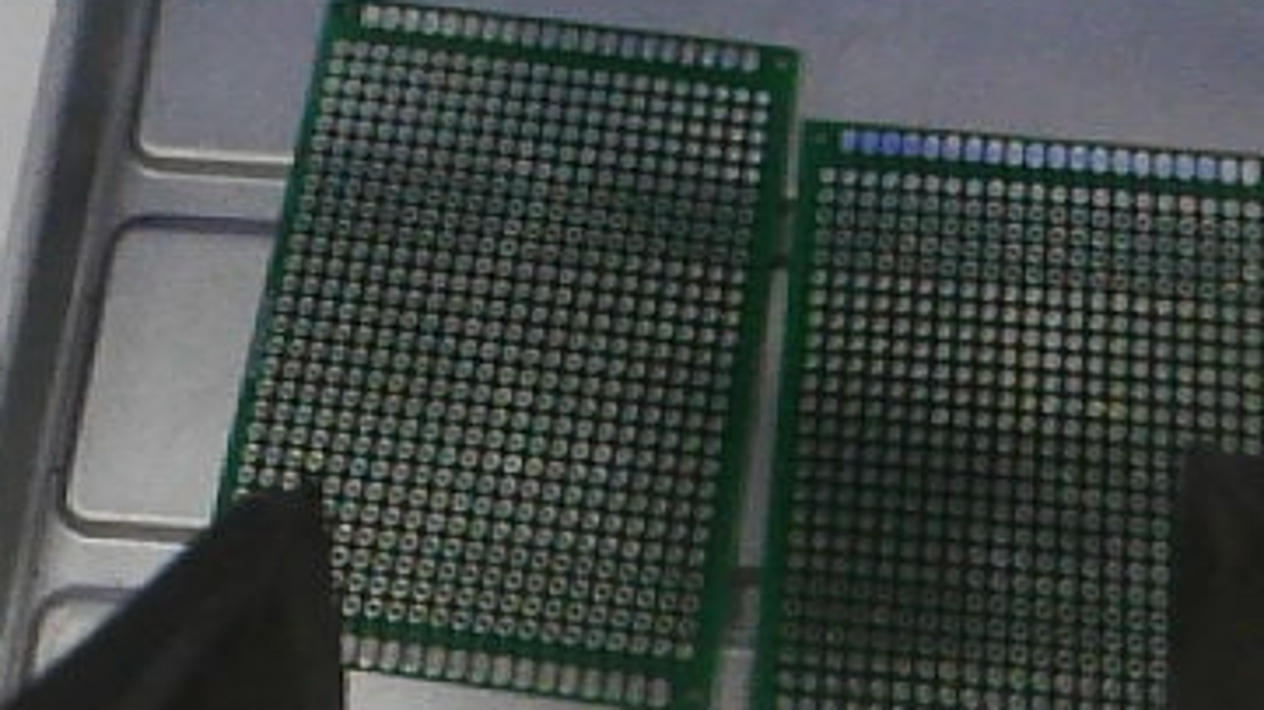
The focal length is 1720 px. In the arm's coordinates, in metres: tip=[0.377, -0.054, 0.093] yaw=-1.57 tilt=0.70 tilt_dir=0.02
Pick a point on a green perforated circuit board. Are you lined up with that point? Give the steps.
Green perforated circuit board: at (1031, 316)
Where the gripper would land if lowered straight down: (779, 667)
Gap right in the image ≈ 0.031 m
Gap up in the image ≈ 0.039 m
Image right, in the arm's axes = (cos(yaw), sin(yaw)) = (cos(-1.57), sin(-1.57)) = (0.001, -1.000)
Image up, in the arm's axes = (-sin(yaw), cos(yaw)) = (1.000, 0.001)
Move = gap right × image right + gap up × image up = 0.031 × (0.001, -1.000) + 0.039 × (1.000, 0.001) = (0.039, -0.031) m
Goal = tip + move = (0.377, -0.054) + (0.039, -0.031) = (0.416, -0.085) m
Distance to move = √(0.039² + (-0.031)²) = 0.050 m
Lined up (within 0.02 m)? 0.050 ≥ 0.02, so no
